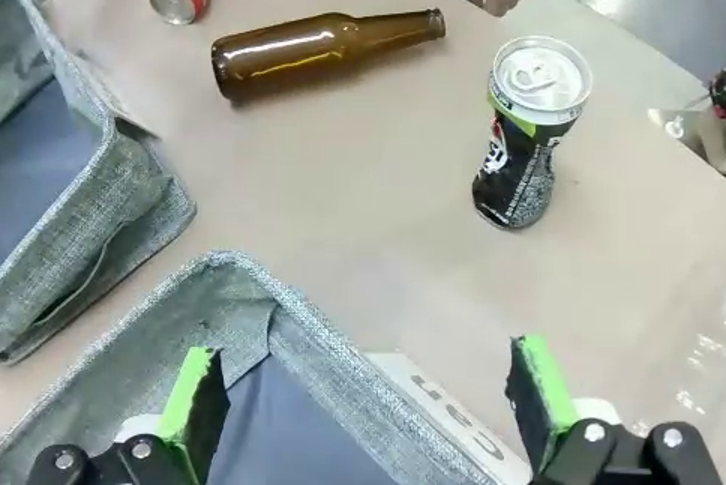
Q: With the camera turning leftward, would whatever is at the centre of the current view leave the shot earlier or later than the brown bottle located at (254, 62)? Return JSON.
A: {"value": "earlier"}
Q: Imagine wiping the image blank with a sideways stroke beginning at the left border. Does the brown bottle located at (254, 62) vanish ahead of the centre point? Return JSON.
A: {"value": "yes"}
